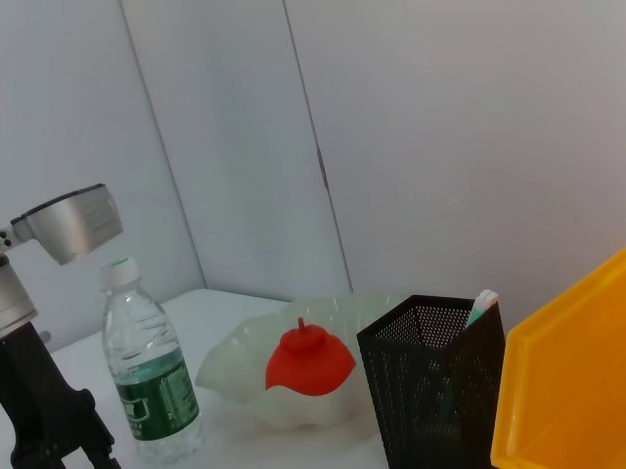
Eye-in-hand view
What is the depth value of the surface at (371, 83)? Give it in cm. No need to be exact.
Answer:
60 cm
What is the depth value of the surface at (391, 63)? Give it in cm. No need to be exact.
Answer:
57 cm
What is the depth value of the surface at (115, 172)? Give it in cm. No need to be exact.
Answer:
95 cm
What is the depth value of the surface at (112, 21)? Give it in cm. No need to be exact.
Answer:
94 cm
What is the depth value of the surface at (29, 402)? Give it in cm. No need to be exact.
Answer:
38 cm
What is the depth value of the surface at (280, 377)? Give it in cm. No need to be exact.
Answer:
52 cm
